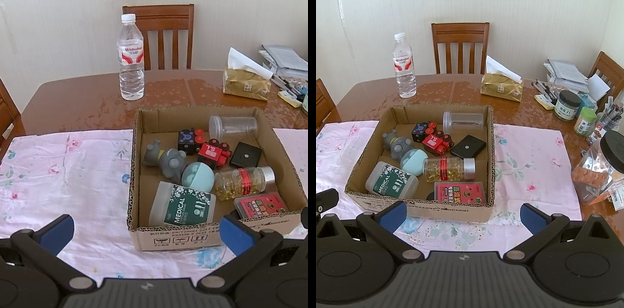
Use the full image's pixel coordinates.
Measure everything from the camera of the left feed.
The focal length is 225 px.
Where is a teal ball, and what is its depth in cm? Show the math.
Position in the image: (198, 175)
Opposite edges: (183, 171), (214, 181)
Size in pixels = sqrt((214 - 183)^2 + (181 - 171)^2) = 33 px
Actual size: about 5.0 cm
Distance = focal length * actual size / size in pixels = 225 * 5.0 / 33 = 34.1 cm
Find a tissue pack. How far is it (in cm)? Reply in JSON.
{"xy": [246, 82], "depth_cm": 52.1}
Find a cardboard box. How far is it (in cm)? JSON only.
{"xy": [173, 237], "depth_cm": 26.1}
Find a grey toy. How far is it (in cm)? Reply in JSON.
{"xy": [164, 160], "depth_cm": 34.7}
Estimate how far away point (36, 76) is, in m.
1.27
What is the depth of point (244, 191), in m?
0.30
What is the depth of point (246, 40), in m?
1.14
